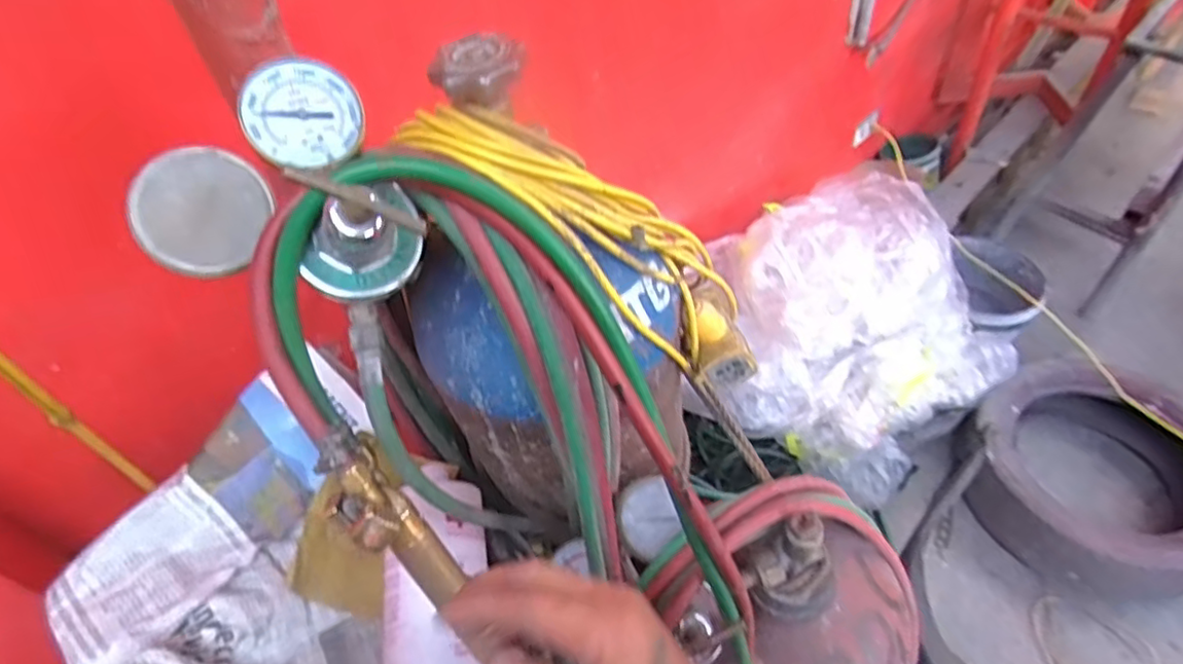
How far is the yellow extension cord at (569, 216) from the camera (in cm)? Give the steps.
Endpoints: (424, 110), (757, 370)
True size ≈ 31.3 cm
Size in pixels = √((757 − 424)² + (370 − 110)²) = 422 px
Focal length ≈ 630 px
Depth = focal length × true size / size in pixels = 630 × 31.3 / 422 = 46.7 cm
